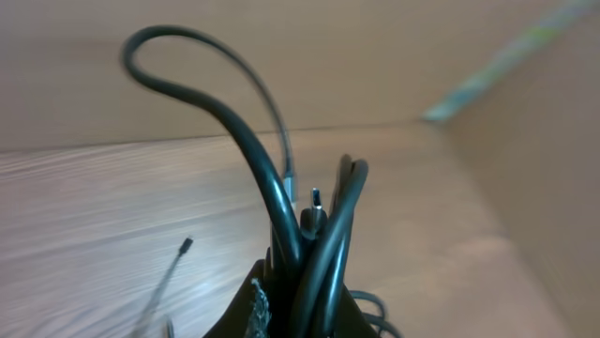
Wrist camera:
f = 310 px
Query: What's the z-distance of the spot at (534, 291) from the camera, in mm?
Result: It's 778 millimeters away.
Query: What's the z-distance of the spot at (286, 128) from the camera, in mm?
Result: It's 695 millimeters away.
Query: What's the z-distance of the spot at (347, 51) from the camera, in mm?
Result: It's 545 millimeters away.
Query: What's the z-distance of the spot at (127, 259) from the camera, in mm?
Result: It's 447 millimeters away.
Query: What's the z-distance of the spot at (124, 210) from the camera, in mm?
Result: It's 479 millimeters away.
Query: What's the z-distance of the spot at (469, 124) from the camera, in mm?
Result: It's 898 millimeters away.
